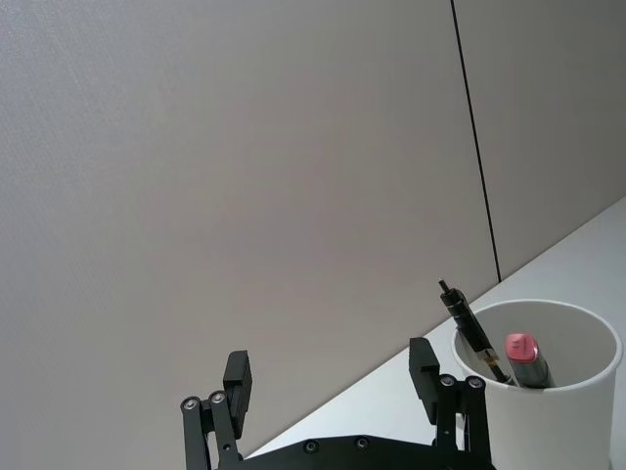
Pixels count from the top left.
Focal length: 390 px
From the lens, the surface at [567, 66] is about 50.7 centimetres away.
The depth of the surface at [92, 21] exceeds that of the surface at [539, 441] by 4.3 centimetres.
The surface at [219, 327] is at a depth of 32.2 centimetres.
Along the camera's viewing axis, the surface at [529, 30] is 46.1 centimetres out.
The depth of the surface at [476, 20] is 41.8 centimetres.
The surface at [481, 57] has a depth from the camera of 42.9 centimetres.
